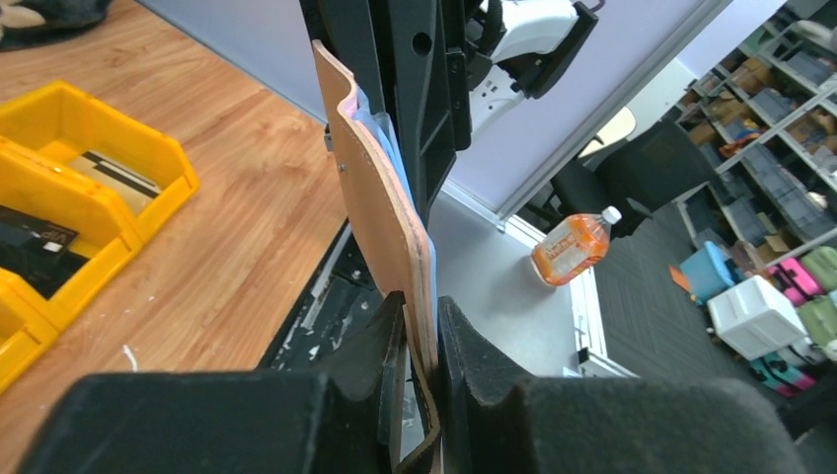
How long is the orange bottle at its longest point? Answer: It comes to about 19.8cm.
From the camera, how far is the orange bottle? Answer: Roughly 85.3cm from the viewpoint.
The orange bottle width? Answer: About 10.7cm.
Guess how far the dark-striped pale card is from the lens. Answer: Its depth is about 52.6cm.
